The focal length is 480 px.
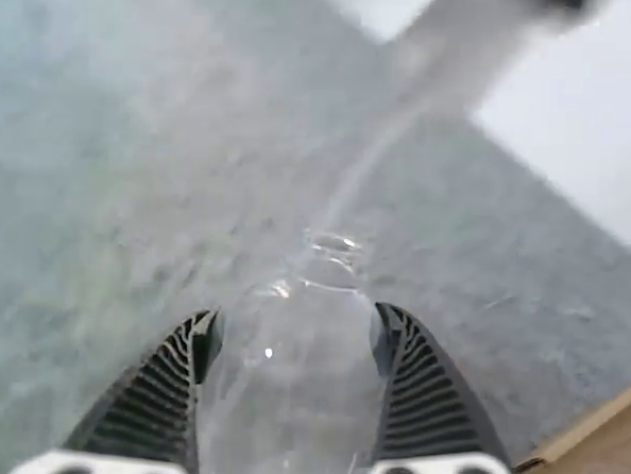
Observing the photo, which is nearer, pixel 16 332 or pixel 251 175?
pixel 16 332

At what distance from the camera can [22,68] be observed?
1.076 ft

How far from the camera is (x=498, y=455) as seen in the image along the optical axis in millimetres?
79

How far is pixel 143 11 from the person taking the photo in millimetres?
403

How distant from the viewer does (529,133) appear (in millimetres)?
453

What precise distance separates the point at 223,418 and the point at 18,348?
0.326ft

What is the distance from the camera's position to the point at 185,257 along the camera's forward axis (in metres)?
0.268

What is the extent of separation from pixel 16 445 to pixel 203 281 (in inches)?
4.25

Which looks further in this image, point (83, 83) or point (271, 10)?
point (271, 10)

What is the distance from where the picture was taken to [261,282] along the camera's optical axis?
0.271 m

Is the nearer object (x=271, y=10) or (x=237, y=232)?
(x=237, y=232)

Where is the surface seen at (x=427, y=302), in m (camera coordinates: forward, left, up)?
(0.290, -0.068, -0.040)

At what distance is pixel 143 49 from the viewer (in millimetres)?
371

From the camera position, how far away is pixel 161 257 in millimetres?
265

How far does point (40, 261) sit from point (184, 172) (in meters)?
0.098

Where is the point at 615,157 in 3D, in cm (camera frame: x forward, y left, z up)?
(41.6, -26.2, 6.9)

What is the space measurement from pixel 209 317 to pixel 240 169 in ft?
0.679

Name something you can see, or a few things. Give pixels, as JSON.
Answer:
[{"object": "clear bottle", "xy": [288, 401]}, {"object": "box", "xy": [596, 430]}]
